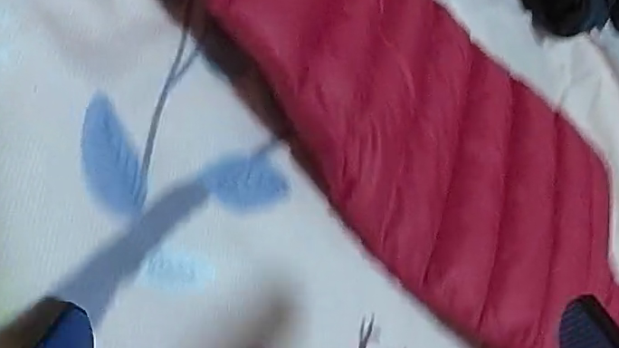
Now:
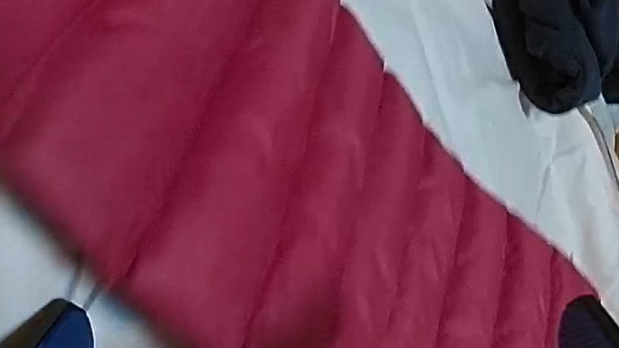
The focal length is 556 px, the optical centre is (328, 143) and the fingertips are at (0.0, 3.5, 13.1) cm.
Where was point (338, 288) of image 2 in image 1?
[370, 73]
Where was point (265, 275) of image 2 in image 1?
[318, 35]
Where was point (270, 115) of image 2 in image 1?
out of view
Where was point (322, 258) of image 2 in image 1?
[357, 49]
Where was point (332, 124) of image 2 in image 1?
out of view
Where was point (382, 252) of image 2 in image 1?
[404, 65]
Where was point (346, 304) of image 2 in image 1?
[378, 92]
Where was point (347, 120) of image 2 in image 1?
out of view
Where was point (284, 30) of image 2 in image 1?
out of view
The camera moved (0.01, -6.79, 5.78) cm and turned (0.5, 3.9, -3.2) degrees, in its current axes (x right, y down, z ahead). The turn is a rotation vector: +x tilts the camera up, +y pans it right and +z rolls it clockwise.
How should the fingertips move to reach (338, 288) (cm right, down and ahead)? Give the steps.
In image 1: (370, 73)
Lens distortion: small
Corrected for the turn = (370, 73) rotated by (-0.5, -3.9, 3.2) degrees = (336, 80)
Disparity in y = 80 - 288 = -208 px
Pixels from centre = 80 - 143 = -63 px
Depth = (focal length * move down - pixels from centre * move ahead) / disparity = (556 * (-6.79) - (-63) * 5.78) / (-208) = (-3775.24 - (-364.14)) / (-208) = -3411.1 / (-208) = 16.4 cm
Right of the camera = (x - centre x) * depth / focal length = (338 - 328) * 16.4 / 556 = 0.3 cm
Down from the camera = (y - centre y) * depth / focal length = (288 - 143) * 16.4 / 556 = 4.3 cm
From the fingertips = (right, down, depth) - fingertips = (0.3, 4.3, 16.4) - (0.0, 3.5, 13.1) = (0.3, 0.8, 3.3) cm
Would the fingertips close on that exact spot? no
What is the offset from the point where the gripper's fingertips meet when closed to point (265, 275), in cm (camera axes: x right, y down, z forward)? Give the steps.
In image 1: (318, 35)
Lens distortion: small
Corrected for the turn = (318, 35) rotated by (-0.5, -3.9, 3.2) degrees = (286, 38)
Disparity in y = 38 - 275 = -237 px
Pixels from centre = 38 - 143 = -105 px
Depth = (focal length * move down - pixels from centre * move ahead) / disparity = (556 * (-6.79) - (-105) * 5.78) / (-237) = (-3775.24 - (-606.9)) / (-237) = -3168.34 / (-237) = 13.4 cm
Right of the camera = (x - centre x) * depth / focal length = (265 - 328) * 13.4 / 556 = -1.5 cm
Down from the camera = (y - centre y) * depth / focal length = (275 - 143) * 13.4 / 556 = 3.2 cm
From the fingertips = (right, down, depth) - fingertips = (-1.5, 3.2, 13.4) - (0.0, 3.5, 13.1) = (-1.5, -0.3, 0.3) cm
Would the fingertips close on that exact spot? yes
